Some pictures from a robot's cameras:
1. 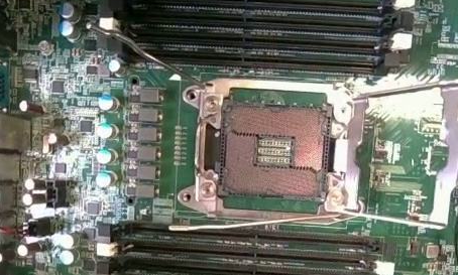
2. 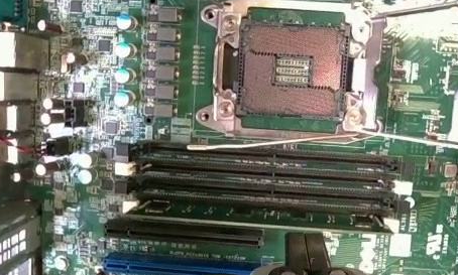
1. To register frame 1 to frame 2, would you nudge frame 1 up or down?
Up
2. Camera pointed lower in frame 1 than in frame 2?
No
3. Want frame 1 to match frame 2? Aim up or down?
Down
